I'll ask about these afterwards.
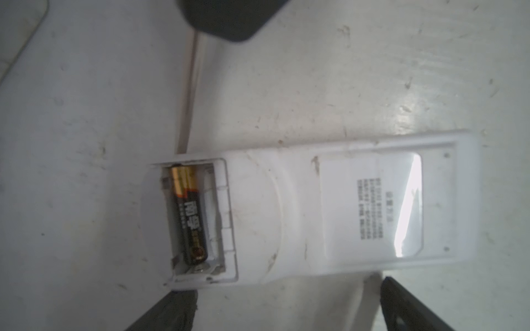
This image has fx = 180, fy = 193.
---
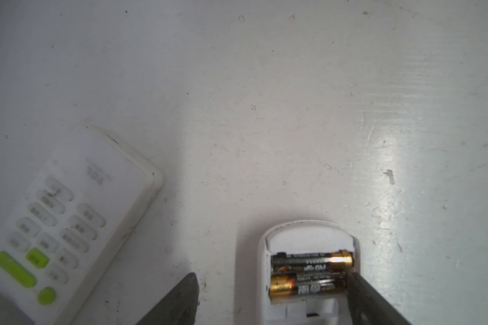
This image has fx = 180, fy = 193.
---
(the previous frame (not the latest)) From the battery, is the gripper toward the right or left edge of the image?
right

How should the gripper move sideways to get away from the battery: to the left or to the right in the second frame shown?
left

